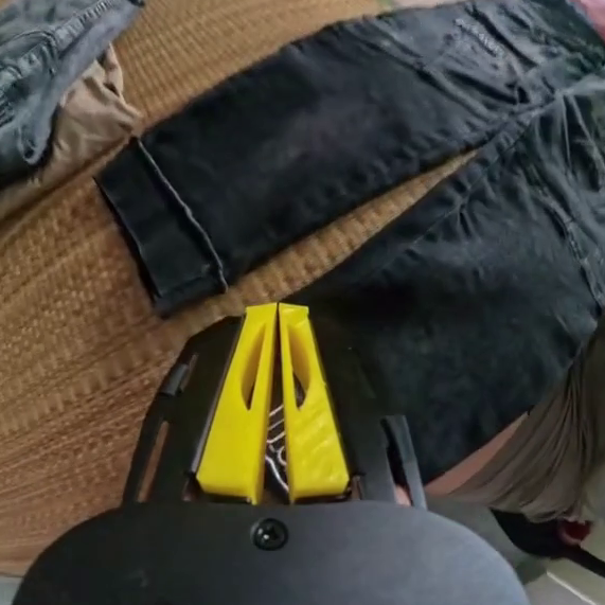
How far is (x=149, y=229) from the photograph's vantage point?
29.9cm

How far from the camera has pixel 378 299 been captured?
0.307 meters

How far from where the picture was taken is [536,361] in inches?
11.81

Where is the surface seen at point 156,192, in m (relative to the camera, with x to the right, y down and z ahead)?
(-0.167, -0.129, 0.306)

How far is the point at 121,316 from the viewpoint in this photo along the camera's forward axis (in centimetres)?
29.9

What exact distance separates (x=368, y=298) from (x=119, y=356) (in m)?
0.280

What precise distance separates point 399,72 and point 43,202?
1.867 ft

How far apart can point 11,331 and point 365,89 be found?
0.600 metres

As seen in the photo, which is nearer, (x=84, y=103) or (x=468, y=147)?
(x=84, y=103)

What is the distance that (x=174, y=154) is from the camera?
1.036 ft

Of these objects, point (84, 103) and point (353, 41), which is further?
point (353, 41)

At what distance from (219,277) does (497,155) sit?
42.2 cm

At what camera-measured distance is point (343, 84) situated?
1.160 ft

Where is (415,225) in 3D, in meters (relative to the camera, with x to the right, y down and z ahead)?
(0.132, -0.089, 0.328)

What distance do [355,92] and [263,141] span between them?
0.156 meters

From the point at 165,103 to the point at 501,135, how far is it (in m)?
0.507

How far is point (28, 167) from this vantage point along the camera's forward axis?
0.261 m

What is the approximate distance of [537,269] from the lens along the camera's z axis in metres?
0.326

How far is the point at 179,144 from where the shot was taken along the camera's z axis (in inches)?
12.54

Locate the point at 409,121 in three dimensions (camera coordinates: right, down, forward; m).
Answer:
(0.147, -0.242, 0.347)
